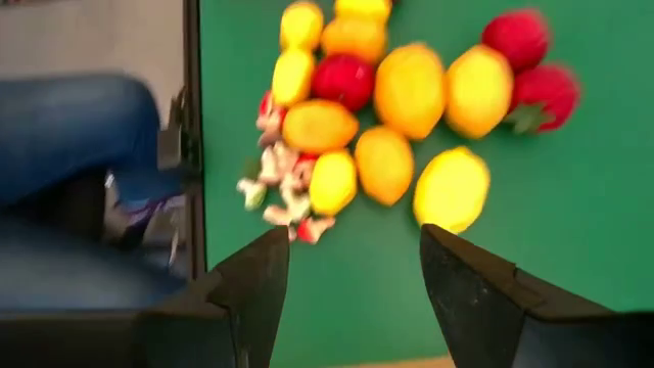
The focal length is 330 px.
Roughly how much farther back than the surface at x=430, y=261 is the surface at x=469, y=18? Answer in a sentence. How much farther the surface at x=469, y=18 is than the surface at x=430, y=261 from the camera: 33.8 cm.
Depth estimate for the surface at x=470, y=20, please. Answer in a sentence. Looking through the camera, the surface at x=470, y=20 is about 43.6 cm away.
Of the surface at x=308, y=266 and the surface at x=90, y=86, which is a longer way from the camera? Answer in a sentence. Comparing how far the surface at x=308, y=266 and the surface at x=90, y=86 are from the camera, the farther is the surface at x=90, y=86.
